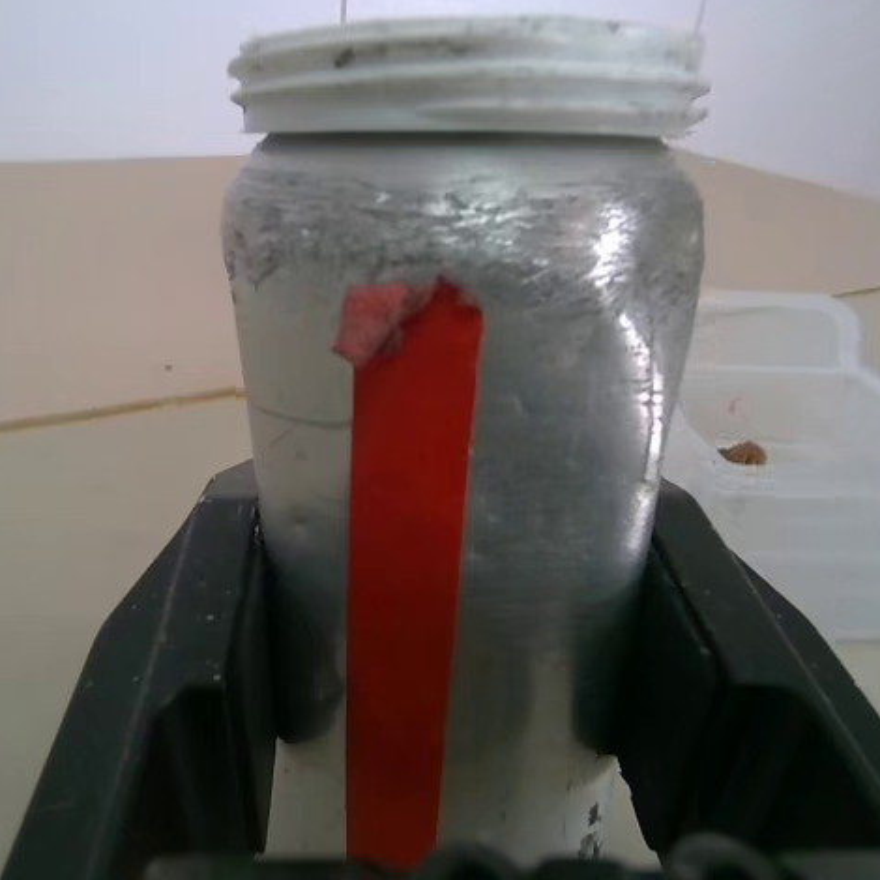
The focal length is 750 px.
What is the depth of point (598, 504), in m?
0.062
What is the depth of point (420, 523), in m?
0.061
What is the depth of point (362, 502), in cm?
6.1
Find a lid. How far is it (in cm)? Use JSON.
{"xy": [508, 73], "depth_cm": 5.6}
